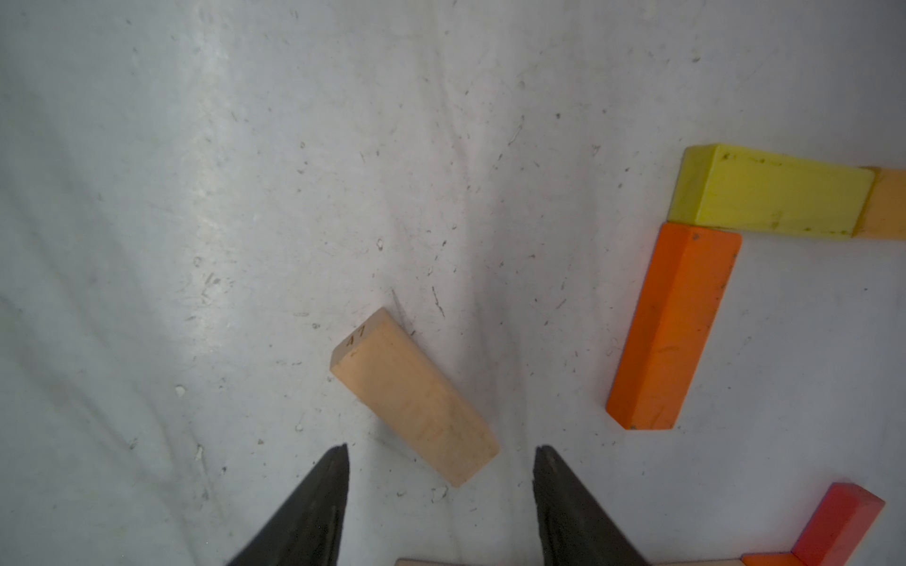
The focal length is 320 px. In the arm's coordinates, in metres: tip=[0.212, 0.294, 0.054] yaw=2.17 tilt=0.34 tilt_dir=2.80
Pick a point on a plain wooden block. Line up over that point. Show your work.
Plain wooden block: pixel (414, 397)
Spot straight below the gripper: (424, 407)
Offset right in the picture ~ -0.003 m
Offset up in the picture ~ 0.004 m
Picture right, in the arm's axes = (cos(yaw), sin(yaw)) = (cos(2.17), sin(2.17)) = (-0.564, 0.826)
Picture up, in the arm's axes = (-sin(yaw), cos(yaw)) = (-0.826, -0.564)
Move = offset right * picture right + offset up * picture up = -0.003 * (-0.564, 0.826) + 0.004 * (-0.826, -0.564) = (-0.002, -0.005) m
Target = tip + move = (0.212, 0.294) + (-0.002, -0.005) = (0.210, 0.289) m
Length of the move = sqrt((-0.002)**2 + (-0.005)**2) = 0.005 m
Already lined up (within 0.02 m)? 0.005 < 0.02, so yes
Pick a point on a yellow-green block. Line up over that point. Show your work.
Yellow-green block: pixel (770, 196)
Spot straight below the gripper: (424, 407)
Offset right in the picture ~ 0.145 m
Offset up in the picture ~ 0.073 m
Picture right, in the arm's axes = (cos(yaw), sin(yaw)) = (cos(2.17), sin(2.17)) = (-0.564, 0.826)
Picture up, in the arm's axes = (-sin(yaw), cos(yaw)) = (-0.826, -0.564)
Move = offset right * picture right + offset up * picture up = 0.145 * (-0.564, 0.826) + 0.073 * (-0.826, -0.564) = (-0.142, 0.079) m
Target = tip + move = (0.212, 0.294) + (-0.142, 0.079) = (0.070, 0.373) m
Length of the move = sqrt((-0.142)**2 + 0.079**2) = 0.162 m
Already lined up (within 0.02 m)? 0.162 >= 0.02, so no
